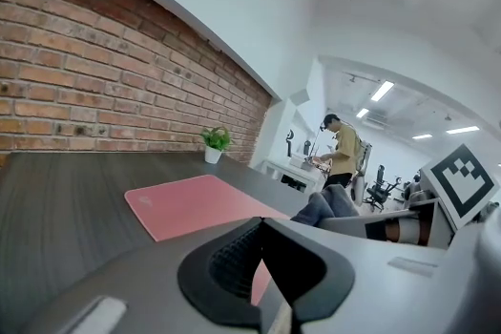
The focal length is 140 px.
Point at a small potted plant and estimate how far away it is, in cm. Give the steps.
Location: (218, 140)
Opposite edges: (214, 128), (219, 157)
Apparent size = √((219 - 214)² + (157 - 128)²) = 29 px
True size ≈ 17.4 cm
Distance from the camera = focal length × true size / apparent size = 140 × 17.4 / 29 = 84.0 cm
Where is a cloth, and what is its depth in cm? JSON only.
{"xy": [330, 203], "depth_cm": 17.1}
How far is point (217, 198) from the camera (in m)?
0.500
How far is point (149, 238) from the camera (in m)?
0.239
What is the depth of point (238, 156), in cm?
143.7
